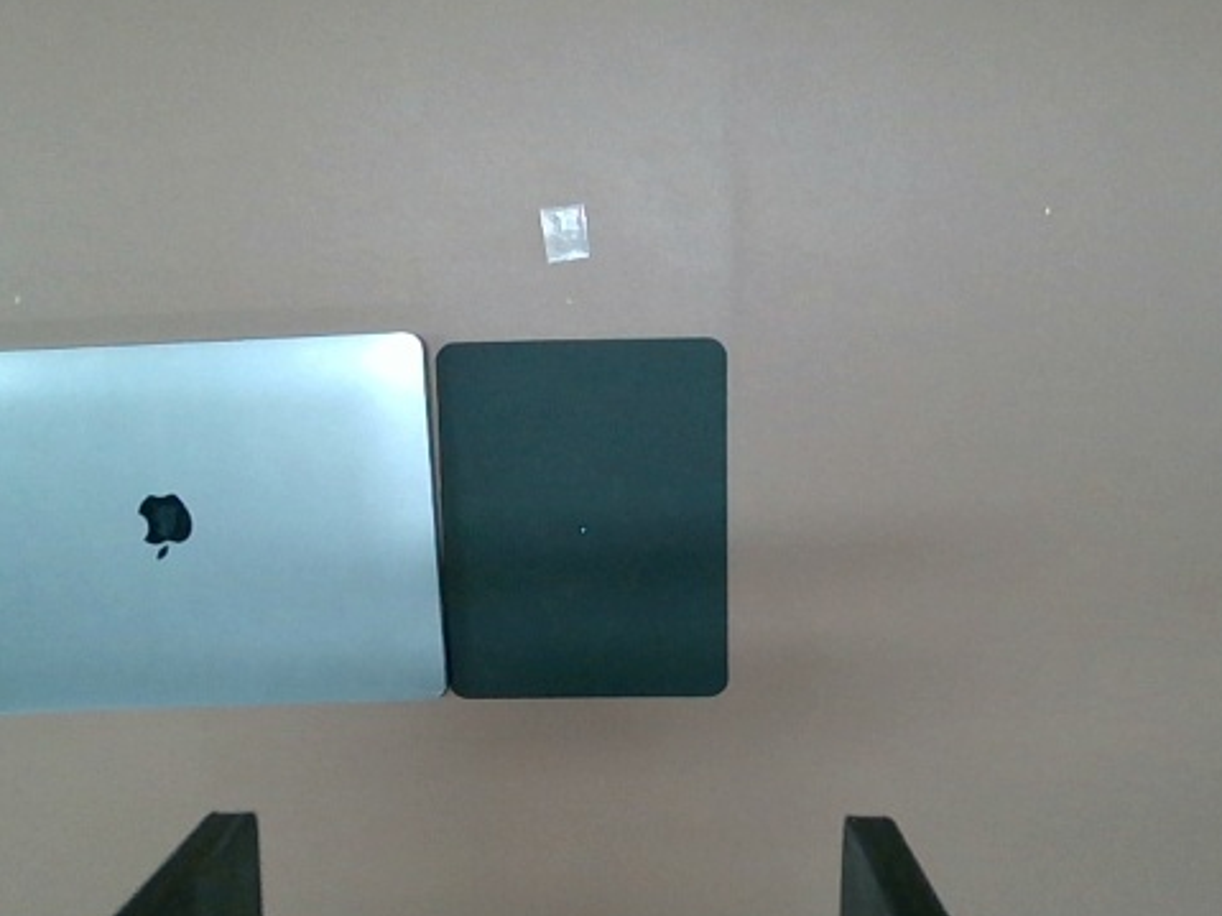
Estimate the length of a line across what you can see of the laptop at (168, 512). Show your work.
Actual size: about 21.0 cm
Endpoints: (161, 346), (178, 706)
Apparent size = sqrt((178 - 161)^2 + (706 - 346)^2) = 360 px
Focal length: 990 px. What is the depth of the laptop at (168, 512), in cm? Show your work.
Depth = focal length * actual size / apparent size = 990 * 21.0 / 360 = 57.8 cm
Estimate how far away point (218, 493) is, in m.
0.56
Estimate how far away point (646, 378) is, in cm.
55.4
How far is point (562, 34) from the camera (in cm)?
53.3
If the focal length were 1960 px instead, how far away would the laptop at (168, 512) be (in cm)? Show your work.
Depth = focal length * actual size / apparent size = 1960 * 21.0 / 360 = 114.3 cm
